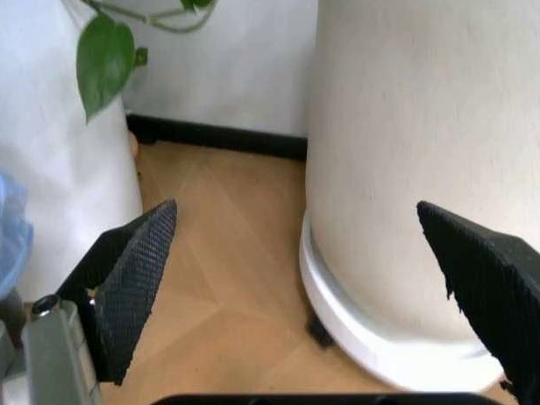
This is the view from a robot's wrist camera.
> What distance separates the surface at (x=242, y=304) from the camera?
1. 60.0 centimetres
2. 16.1 centimetres
3. 31.1 centimetres
4. 8.3 centimetres
1.
> farther from camera: the surface at (x=452, y=61) or the surface at (x=24, y=17)?
1. the surface at (x=24, y=17)
2. the surface at (x=452, y=61)
1.
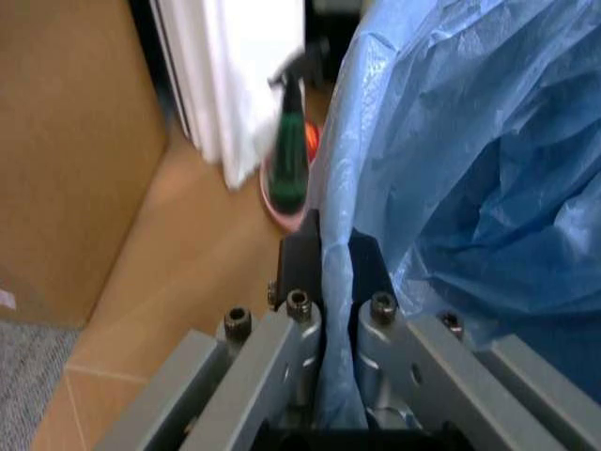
> What distance separates the surface at (x=58, y=381) from the camera?
1. 67.2 centimetres
2. 144.4 centimetres
3. 45.9 centimetres
4. 98.5 centimetres
3.
> farther from camera: the surface at (x=483, y=199) or the surface at (x=459, y=105)?
1. the surface at (x=459, y=105)
2. the surface at (x=483, y=199)
2.
